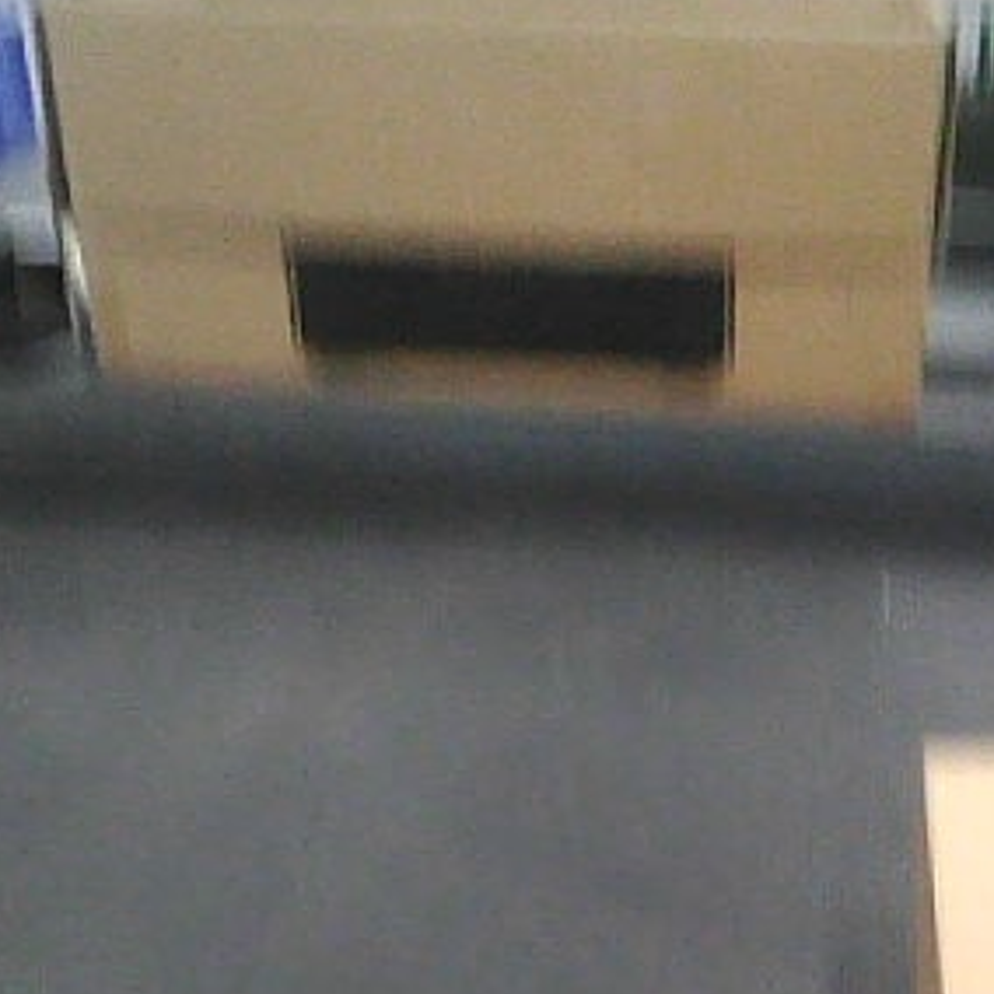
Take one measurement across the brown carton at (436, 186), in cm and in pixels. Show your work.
Physical size ≈ 45.8 cm
Edges: (69, 173), (933, 205)
Size in pixels = √((933 − 69)² + (205 − 173)²) = 865 px
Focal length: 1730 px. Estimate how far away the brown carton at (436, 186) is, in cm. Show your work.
Distance = focal length × physical size ÷ size in pixels = 1730 × 45.8 ÷ 865 = 91.6 cm
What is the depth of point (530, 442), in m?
0.967
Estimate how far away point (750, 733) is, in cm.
79.4
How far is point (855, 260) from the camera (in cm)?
94.8
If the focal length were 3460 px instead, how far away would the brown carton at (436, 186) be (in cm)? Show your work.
Distance = focal length × physical size ÷ size in pixels = 3460 × 45.8 ÷ 865 = 183.2 cm
